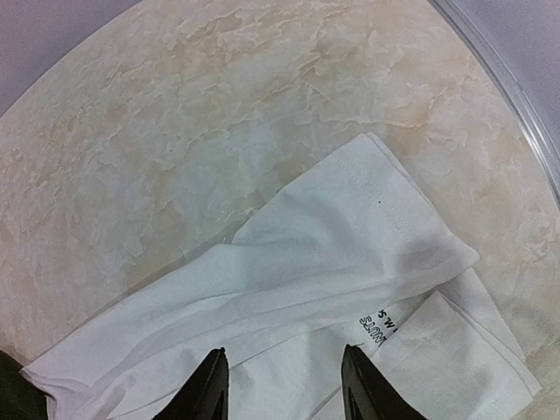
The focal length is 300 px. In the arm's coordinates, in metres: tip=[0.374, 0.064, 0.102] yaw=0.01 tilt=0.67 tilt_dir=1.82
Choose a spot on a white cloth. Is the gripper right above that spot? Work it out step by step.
White cloth: pixel (348, 242)
Going straight down, the gripper lands at: (312, 320)
Offset right in the picture ≈ 0.024 m
Offset up in the picture ≈ 0.050 m
Picture right, in the arm's axes = (cos(yaw), sin(yaw)) = (cos(0.01), sin(0.01)) = (1.000, 0.010)
Picture up, in the arm's axes = (-sin(yaw), cos(yaw)) = (-0.010, 1.000)
Move = offset right × picture right + offset up × picture up = 0.024 × (1.000, 0.010) + 0.050 × (-0.010, 1.000) = (0.024, 0.050) m
Target = tip + move = (0.374, 0.064) + (0.024, 0.050) = (0.398, 0.114) m
Length of the move = √(0.024² + 0.050²) = 0.055 m
Lined up (within 0.02 m)? 0.055 ≥ 0.02, so no
